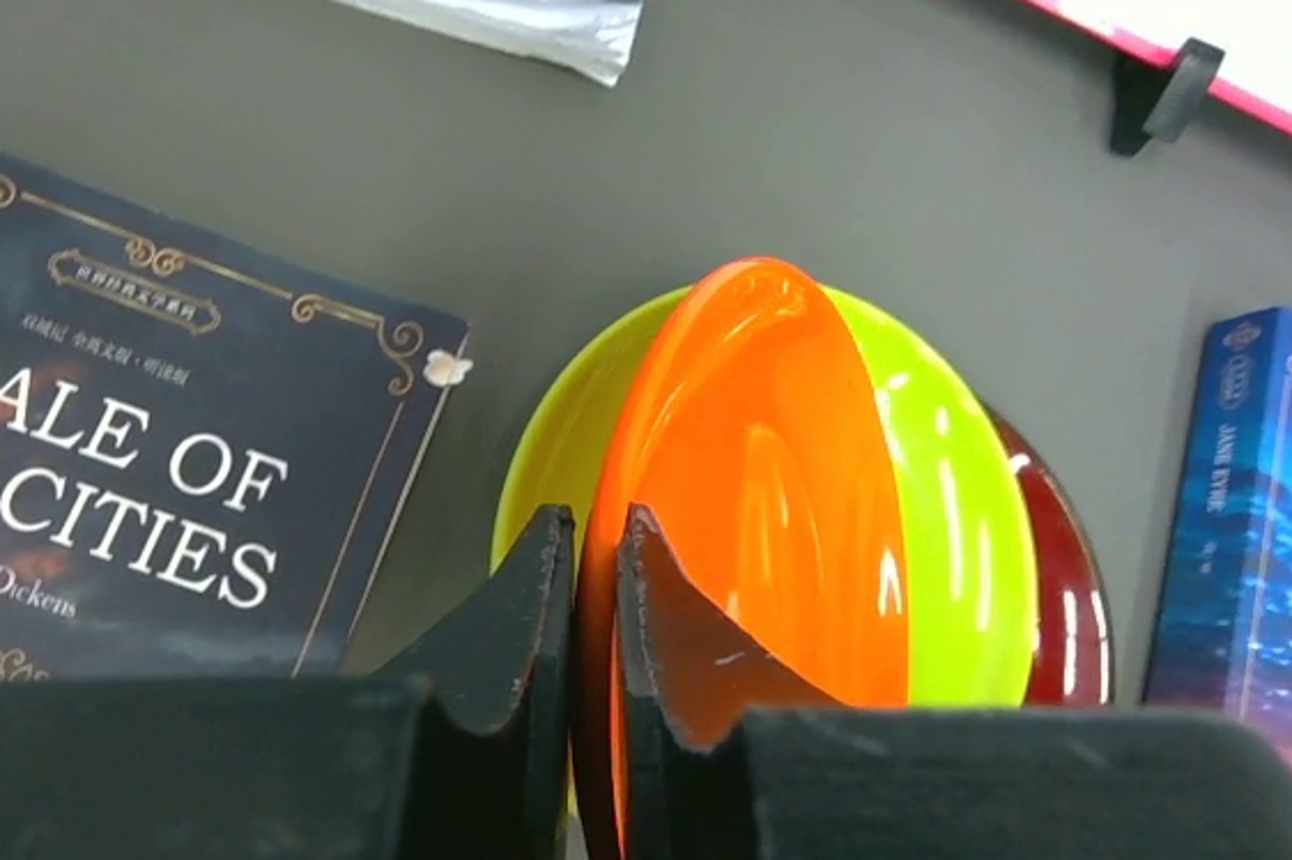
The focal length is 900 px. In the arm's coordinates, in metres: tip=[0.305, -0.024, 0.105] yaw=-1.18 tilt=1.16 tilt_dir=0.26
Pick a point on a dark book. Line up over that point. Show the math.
Dark book: pixel (134, 435)
Going straight down, the gripper lands at: (594, 528)
Gap right in the picture ≈ -0.087 m
Gap up in the picture ≈ 0.026 m
Picture right, in the arm's axes = (cos(yaw), sin(yaw)) = (cos(-1.18), sin(-1.18)) = (0.381, -0.925)
Picture up, in the arm's axes = (-sin(yaw), cos(yaw)) = (0.925, 0.381)
Move = gap right × picture right + gap up × picture up = -0.087 × (0.381, -0.925) + 0.026 × (0.925, 0.381) = (-0.009, 0.090) m
Goal = tip + move = (0.305, -0.024) + (-0.009, 0.090) = (0.296, 0.066) m
Length of the move = √((-0.009)² + 0.090²) = 0.090 m
Lined up before the move (within 0.02 m)? 0.090 ≥ 0.02, so no
